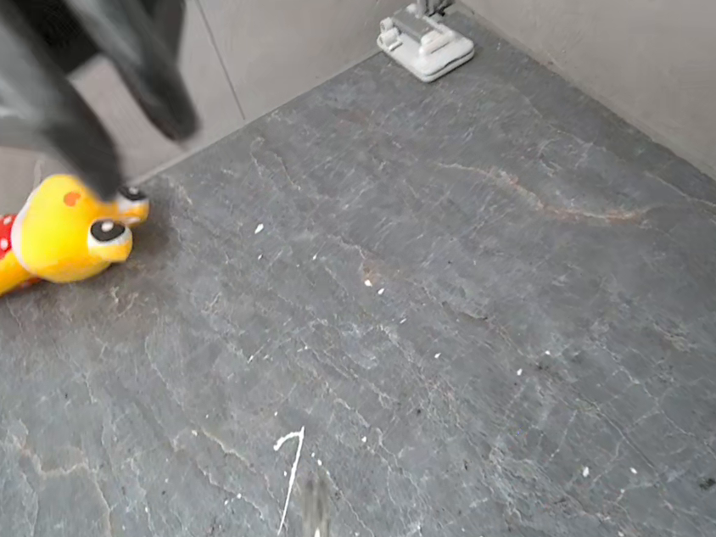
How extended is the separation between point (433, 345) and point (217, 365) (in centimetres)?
17.5

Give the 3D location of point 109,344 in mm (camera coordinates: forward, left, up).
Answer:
(495, 224, -64)

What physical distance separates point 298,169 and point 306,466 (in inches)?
11.50

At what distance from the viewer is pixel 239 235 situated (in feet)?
1.77

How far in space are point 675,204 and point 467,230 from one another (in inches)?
6.27

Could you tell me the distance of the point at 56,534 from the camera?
1.307 feet

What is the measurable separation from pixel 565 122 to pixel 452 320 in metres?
0.22

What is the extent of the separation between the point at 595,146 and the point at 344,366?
0.943 ft

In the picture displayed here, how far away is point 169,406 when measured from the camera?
1.458 feet

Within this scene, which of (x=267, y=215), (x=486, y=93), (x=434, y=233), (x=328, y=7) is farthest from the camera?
(x=328, y=7)

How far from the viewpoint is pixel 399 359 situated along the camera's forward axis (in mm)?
430

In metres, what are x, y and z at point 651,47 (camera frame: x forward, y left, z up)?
(0.497, -0.243, 0.172)

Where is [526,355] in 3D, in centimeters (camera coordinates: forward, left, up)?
(41.2, -11.7, -5.9)

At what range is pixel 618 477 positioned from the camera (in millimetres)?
354

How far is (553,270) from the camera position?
1.474 ft

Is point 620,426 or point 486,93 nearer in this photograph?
point 620,426

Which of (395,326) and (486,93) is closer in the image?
(395,326)

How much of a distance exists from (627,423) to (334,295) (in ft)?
0.75

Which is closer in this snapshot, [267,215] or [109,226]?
[109,226]

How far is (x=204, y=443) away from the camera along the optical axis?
418mm

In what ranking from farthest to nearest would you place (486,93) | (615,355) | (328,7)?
(328,7)
(486,93)
(615,355)

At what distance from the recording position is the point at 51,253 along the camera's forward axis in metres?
0.49

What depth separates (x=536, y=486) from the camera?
1.177 feet
